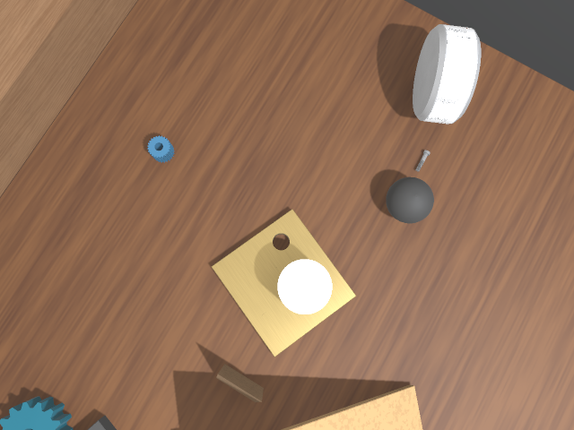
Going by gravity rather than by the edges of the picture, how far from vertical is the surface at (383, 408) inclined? 60°
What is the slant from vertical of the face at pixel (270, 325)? 90°
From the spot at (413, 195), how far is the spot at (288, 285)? 13.5 cm
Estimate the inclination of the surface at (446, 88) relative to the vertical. 49°
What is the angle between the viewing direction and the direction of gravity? 9°
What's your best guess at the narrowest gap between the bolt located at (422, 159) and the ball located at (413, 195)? 1.8 cm
